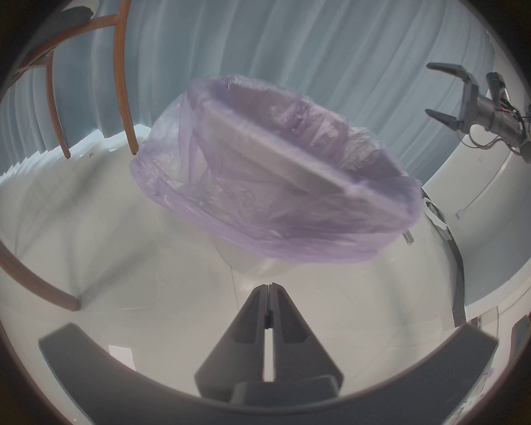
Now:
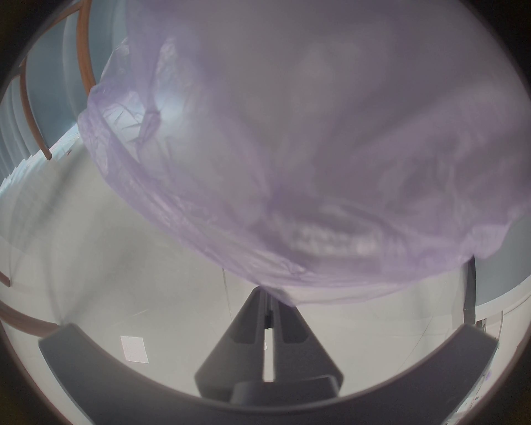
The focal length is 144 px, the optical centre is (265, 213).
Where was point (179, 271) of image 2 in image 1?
[197, 251]
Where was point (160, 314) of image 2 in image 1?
[180, 280]
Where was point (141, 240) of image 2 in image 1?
[168, 229]
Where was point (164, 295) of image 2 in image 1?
[185, 267]
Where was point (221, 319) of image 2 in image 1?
[225, 285]
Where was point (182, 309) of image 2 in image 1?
[197, 277]
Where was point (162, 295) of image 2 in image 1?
[183, 267]
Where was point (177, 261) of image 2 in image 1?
[196, 244]
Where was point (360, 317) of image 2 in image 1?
[332, 297]
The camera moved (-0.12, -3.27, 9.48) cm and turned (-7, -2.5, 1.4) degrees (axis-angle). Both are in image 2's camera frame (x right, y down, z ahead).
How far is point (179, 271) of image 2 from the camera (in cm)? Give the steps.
Match in image 1: (197, 251)
Lens distortion: too large to triangulate
Estimated depth ≈ 15.9 cm
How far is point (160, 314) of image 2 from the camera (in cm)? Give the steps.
Match in image 1: (180, 280)
Lens distortion: too large to triangulate
Estimated depth ≈ 12.6 cm
